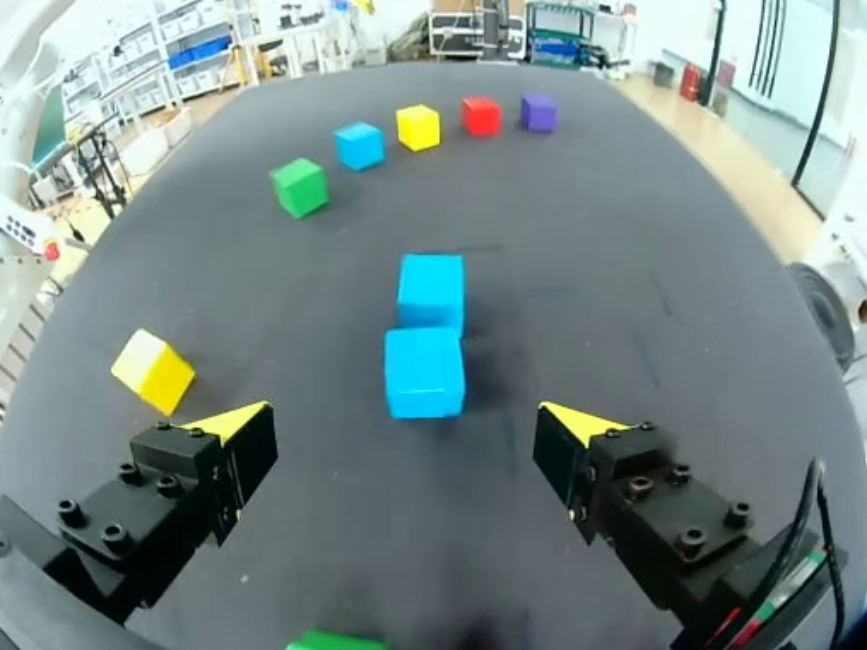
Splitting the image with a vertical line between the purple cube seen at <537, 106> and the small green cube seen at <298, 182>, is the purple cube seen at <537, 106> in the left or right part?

Right

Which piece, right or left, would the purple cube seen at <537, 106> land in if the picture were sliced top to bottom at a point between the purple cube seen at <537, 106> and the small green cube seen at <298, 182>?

Right

